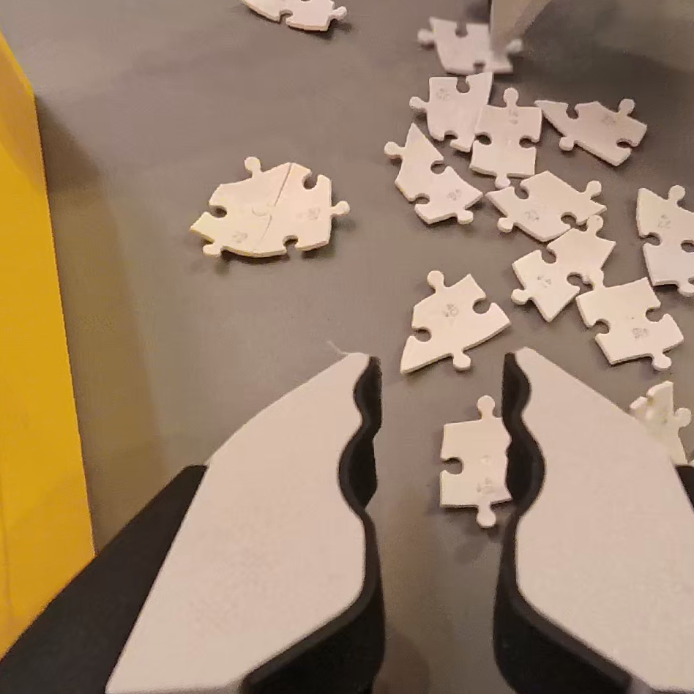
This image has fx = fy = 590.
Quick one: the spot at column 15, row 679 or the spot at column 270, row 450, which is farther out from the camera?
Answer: spot at column 270, row 450
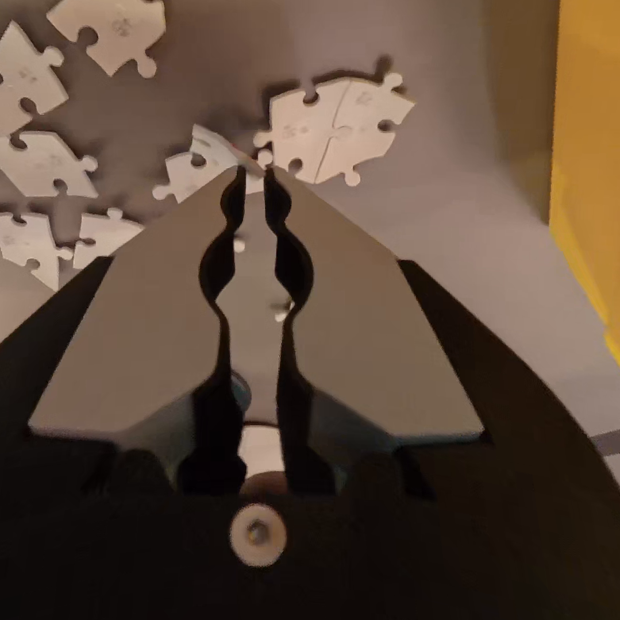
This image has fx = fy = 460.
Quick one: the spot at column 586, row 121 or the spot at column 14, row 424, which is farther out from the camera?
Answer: spot at column 586, row 121
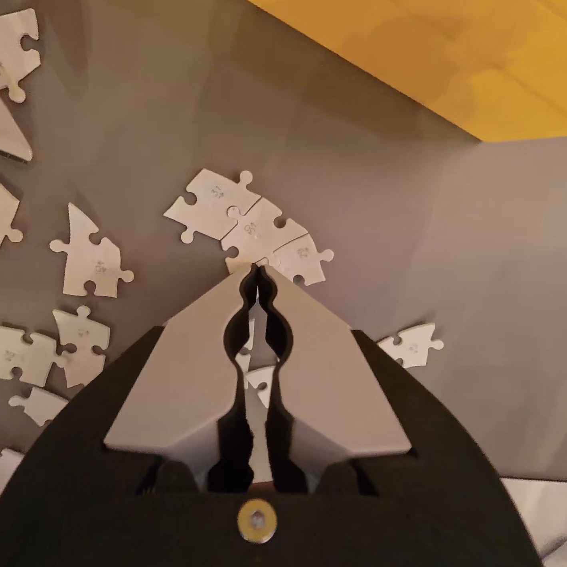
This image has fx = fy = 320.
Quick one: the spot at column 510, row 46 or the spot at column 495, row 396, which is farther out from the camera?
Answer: spot at column 495, row 396
